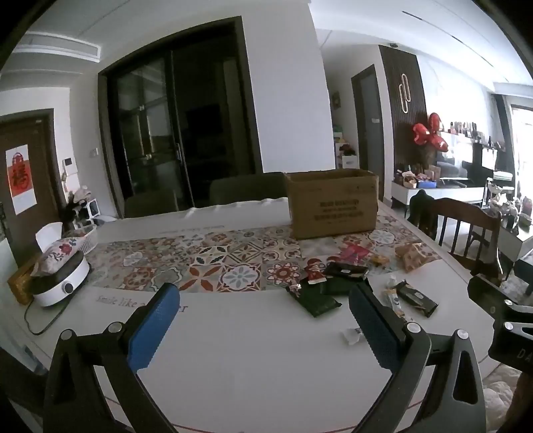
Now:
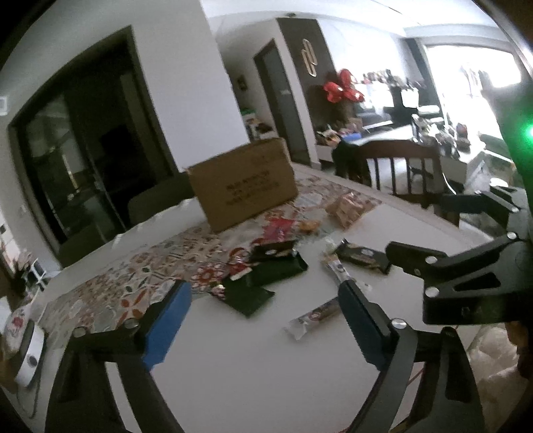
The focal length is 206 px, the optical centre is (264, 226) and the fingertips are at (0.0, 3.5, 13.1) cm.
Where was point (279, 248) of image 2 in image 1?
[353, 270]
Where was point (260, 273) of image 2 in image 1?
[332, 285]
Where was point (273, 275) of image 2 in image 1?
[343, 290]
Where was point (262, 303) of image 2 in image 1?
[329, 309]
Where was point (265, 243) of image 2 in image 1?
[340, 262]
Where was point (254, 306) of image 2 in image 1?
[322, 310]
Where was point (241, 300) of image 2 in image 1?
[311, 302]
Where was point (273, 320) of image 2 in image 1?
[334, 325]
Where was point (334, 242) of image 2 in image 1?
[396, 279]
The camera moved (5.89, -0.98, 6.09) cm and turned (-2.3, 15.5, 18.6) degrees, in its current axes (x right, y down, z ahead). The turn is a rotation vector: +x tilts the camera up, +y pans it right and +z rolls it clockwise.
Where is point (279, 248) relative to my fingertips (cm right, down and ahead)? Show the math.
Match in image 1: (353, 270)
Lens distortion: too large to triangulate
Estimated depth ≈ 33.2 cm
Right of the camera = (x - centre x) · depth / focal length = (279 - 264) · 33.2 / 206 = 2.4 cm
Down from the camera = (y - centre y) · depth / focal length = (248 - 226) · 33.2 / 206 = 3.5 cm
From the fingertips = (right, down, depth) - fingertips = (2.4, 3.5, 33.2) - (0.0, 3.5, 13.1) = (2.4, 0.0, 20.1) cm
Between the fingers? no
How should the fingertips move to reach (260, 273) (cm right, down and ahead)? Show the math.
Match in image 1: (332, 285)
Lens distortion: too large to triangulate
Estimated depth ≈ 30.6 cm
Right of the camera = (x - centre x) · depth / focal length = (260 - 264) · 30.6 / 206 = -0.6 cm
Down from the camera = (y - centre y) · depth / focal length = (273 - 226) · 30.6 / 206 = 7.0 cm
From the fingertips = (right, down, depth) - fingertips = (-0.6, 7.0, 30.6) - (0.0, 3.5, 13.1) = (-0.6, 3.5, 17.5) cm
Between the fingers? no
